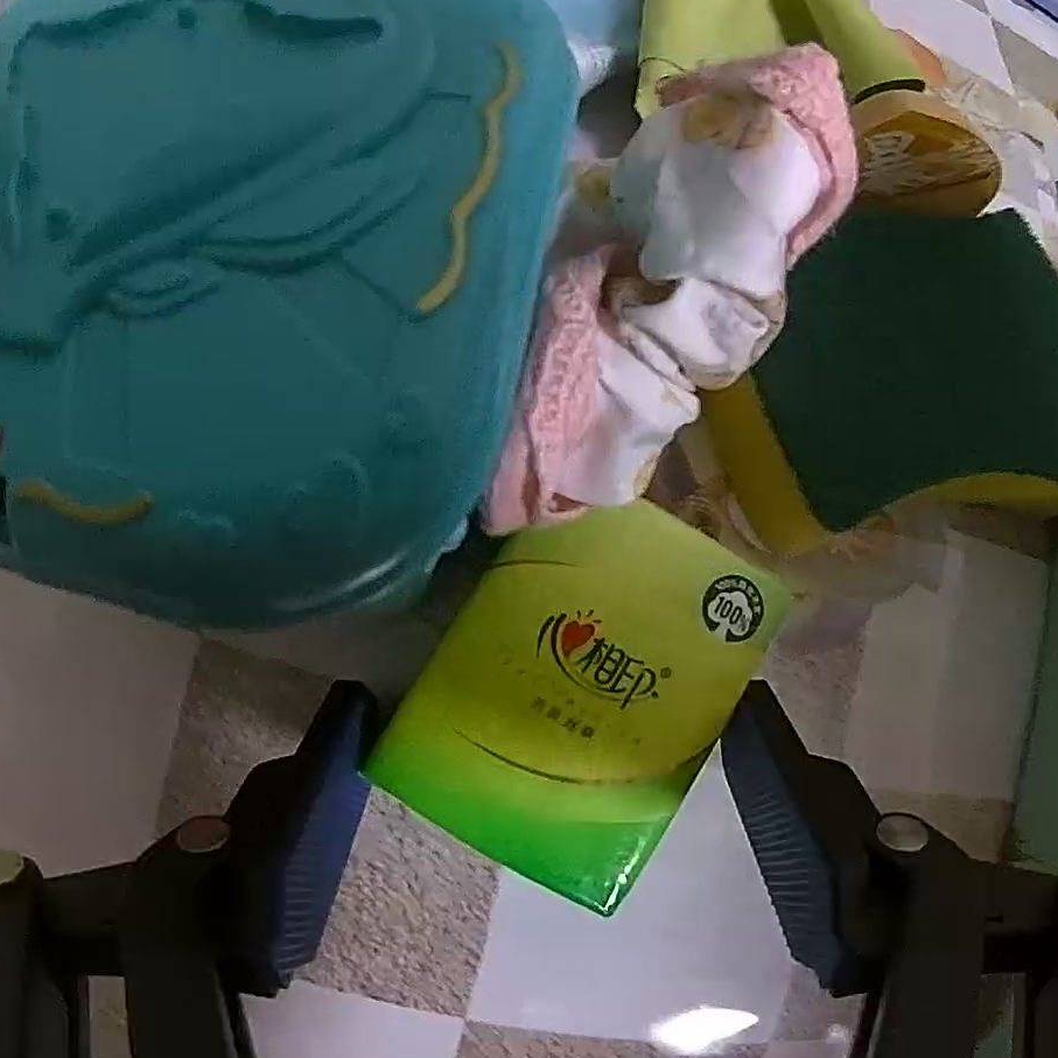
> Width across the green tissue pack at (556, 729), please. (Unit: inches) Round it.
about 2 inches
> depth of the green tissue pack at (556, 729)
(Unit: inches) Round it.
about 4 inches
